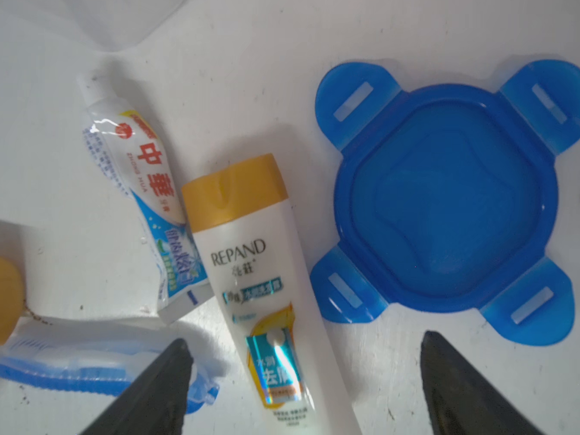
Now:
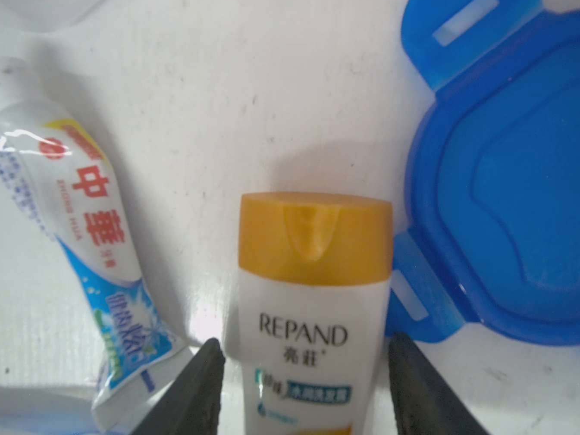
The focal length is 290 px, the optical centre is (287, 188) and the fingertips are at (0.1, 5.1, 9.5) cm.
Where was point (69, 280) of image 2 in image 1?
[137, 223]
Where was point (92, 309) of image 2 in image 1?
[155, 239]
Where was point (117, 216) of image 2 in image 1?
[168, 177]
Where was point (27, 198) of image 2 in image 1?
[108, 164]
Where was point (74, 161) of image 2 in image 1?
[138, 139]
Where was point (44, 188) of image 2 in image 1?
[119, 158]
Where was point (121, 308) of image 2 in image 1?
[175, 239]
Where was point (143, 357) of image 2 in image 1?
[190, 277]
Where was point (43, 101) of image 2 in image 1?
[116, 98]
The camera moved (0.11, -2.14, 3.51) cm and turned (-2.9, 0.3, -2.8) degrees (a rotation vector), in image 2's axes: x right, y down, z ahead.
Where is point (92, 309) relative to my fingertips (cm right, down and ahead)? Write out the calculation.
Match in image 1: (155, 239)
Lens distortion: small
Without the rotation = (155, 239) rotated by (2.9, -0.3, 2.8) degrees = (152, 218)
Shift in y = 218 - 309 = -91 px
Pixels from centre = 218 - 188 = 30 px
Depth = (focal length × move down - pixels from centre × move ahead) / shift = (290 × (-2.14) - 30 × 3.51) / (-91) = (-620.6 - 105.3) / (-91) = -725.9 / (-91) = 8.0 cm
Right of the camera ≈ -5.4 cm
Down from the camera ≈ 3.1 cm
From the fingertips = (right, down, depth) - fingertips = (-5.4, 3.1, 8.0) - (0.1, 5.1, 9.5) = (-5.5, -2.0, -1.5) cm
Would closing now pinch that exact spot? no
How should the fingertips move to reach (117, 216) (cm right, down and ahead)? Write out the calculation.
Match in image 1: (168, 177)
Lens distortion: small
Without the rotation = (168, 177) rotated by (2.9, -0.3, 2.8) degrees = (167, 156)
Shift in y = 156 - 216 = -60 px
Pixels from centre = 156 - 188 = -32 px
Depth = (focal length × move down - pixels from centre × move ahead) / shift = (290 × (-2.14) - (-32) × 3.51) / (-60) = (-620.6 - (-112.32)) / (-60) = -508.28 / (-60) = 8.5 cm
Right of the camera = (x - centre x) × depth / focal length = (117 - 287) × 8.5 / 290 = -5.0 cm
Down from the camera = (y - centre y) × depth / focal length = (216 - 188) × 8.5 / 290 = 0.8 cm
From the fingertips = (right, down, depth) - fingertips = (-5.0, 0.8, 8.5) - (0.1, 5.1, 9.5) = (-5.1, -4.3, -1.0) cm
Would closing now pinch that exact spot? no
